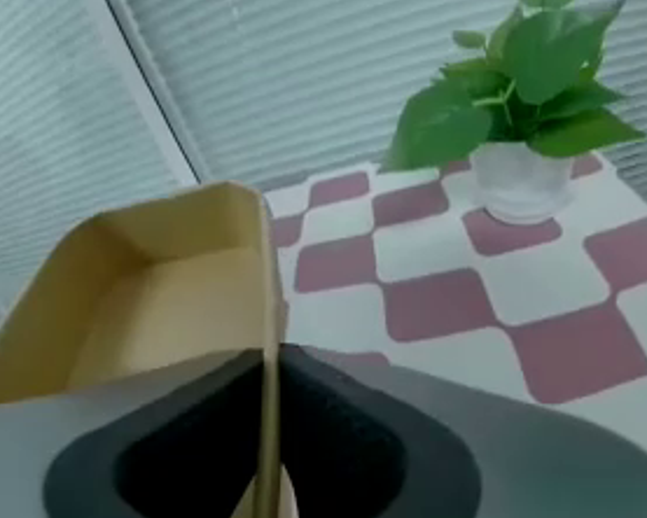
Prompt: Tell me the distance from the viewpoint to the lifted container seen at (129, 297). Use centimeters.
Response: I'd say 16.7 cm.

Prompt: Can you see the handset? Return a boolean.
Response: False

